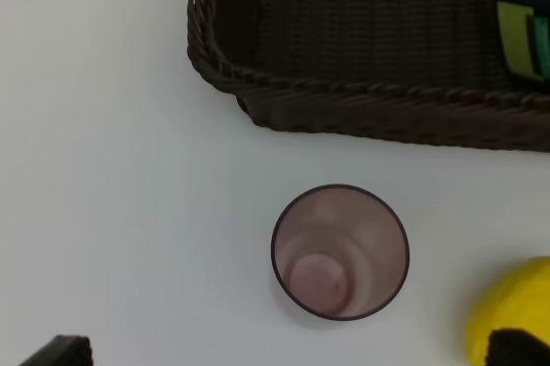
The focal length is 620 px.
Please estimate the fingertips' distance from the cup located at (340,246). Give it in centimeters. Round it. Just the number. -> 29
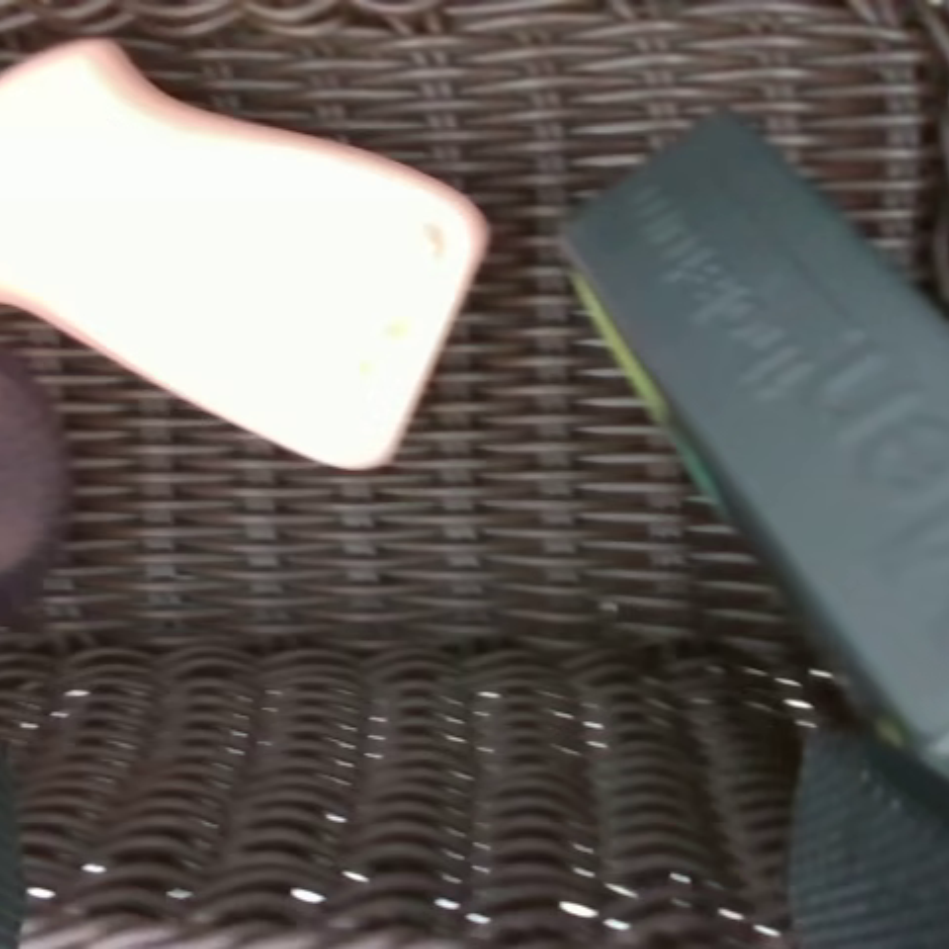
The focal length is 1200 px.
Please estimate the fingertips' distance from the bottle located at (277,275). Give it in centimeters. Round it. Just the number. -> 11
